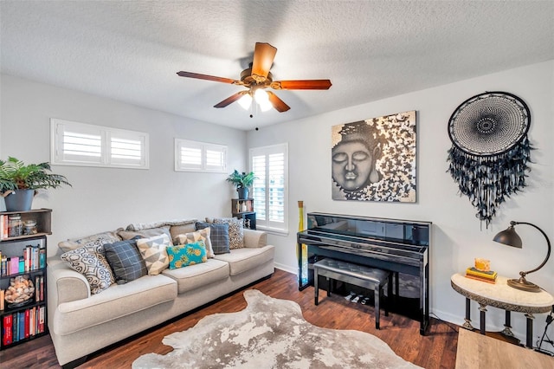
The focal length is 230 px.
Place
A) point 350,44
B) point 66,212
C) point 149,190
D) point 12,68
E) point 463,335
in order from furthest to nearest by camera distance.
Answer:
point 149,190
point 66,212
point 12,68
point 350,44
point 463,335

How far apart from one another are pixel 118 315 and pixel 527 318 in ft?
11.7

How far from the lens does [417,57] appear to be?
209cm

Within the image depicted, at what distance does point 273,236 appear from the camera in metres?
4.39

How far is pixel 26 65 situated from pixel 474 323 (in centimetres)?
515

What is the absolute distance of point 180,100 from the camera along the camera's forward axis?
123 inches

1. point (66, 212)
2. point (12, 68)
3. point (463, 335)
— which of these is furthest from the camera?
point (66, 212)

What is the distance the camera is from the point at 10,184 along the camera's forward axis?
7.13 ft

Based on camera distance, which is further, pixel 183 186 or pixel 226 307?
pixel 183 186

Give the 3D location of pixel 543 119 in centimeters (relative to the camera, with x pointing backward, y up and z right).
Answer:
(-216, 60, 245)

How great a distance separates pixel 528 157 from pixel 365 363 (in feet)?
7.89

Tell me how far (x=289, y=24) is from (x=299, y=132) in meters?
2.35

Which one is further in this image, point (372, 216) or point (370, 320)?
point (372, 216)

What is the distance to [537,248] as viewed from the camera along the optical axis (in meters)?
2.19

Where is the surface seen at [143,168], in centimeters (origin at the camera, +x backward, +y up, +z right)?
(-339, 23, -193)

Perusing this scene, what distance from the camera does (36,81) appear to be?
2564 millimetres

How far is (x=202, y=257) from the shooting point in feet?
10.0

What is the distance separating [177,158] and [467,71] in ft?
12.7

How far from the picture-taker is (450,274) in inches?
103

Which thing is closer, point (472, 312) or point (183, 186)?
point (472, 312)

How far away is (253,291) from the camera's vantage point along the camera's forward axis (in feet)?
10.9

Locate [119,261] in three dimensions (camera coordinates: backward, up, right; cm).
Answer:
(-247, -81, -167)

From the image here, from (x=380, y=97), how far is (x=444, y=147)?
976 mm
